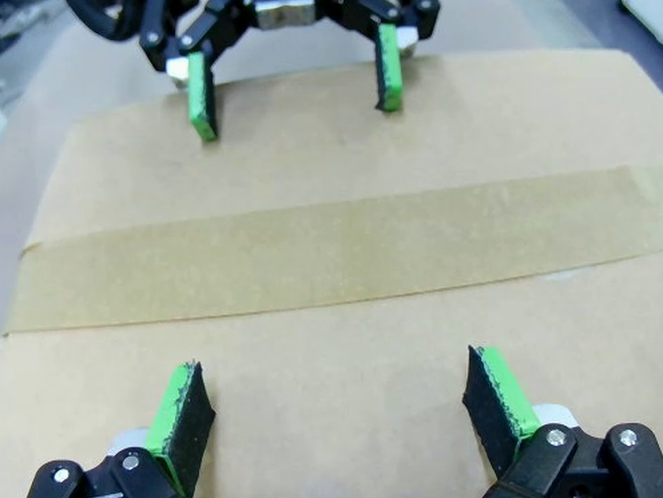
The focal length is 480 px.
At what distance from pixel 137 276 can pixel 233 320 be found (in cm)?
4.5

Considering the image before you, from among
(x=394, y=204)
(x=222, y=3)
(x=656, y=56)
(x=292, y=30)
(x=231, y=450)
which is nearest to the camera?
(x=231, y=450)

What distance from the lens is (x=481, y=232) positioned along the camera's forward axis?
174 millimetres

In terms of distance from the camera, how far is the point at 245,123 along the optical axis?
0.221 meters

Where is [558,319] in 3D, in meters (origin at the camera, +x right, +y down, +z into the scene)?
(0.076, 0.023, 0.151)

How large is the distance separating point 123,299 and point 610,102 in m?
0.241

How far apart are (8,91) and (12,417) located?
8.678ft

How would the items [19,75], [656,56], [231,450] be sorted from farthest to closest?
[19,75] → [656,56] → [231,450]

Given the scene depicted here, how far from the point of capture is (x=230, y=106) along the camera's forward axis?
9.11 inches

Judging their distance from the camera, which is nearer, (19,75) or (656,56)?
(656,56)

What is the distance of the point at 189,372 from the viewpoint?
0.414 feet

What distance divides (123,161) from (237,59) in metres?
0.301

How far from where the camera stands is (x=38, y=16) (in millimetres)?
2546

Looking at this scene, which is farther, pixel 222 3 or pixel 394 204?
pixel 222 3

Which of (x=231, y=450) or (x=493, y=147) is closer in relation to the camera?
(x=231, y=450)

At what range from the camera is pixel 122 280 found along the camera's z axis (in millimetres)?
175

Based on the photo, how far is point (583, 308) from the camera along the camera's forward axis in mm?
152

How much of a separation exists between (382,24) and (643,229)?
0.153 metres

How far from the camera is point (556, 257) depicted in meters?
0.164

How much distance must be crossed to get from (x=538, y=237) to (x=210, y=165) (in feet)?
0.452

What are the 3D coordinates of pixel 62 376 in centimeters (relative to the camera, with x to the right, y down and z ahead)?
(-9.6, 4.6, 15.3)

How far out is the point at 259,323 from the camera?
0.527 ft

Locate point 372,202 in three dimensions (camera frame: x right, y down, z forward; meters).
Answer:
(0.016, -0.018, 0.187)
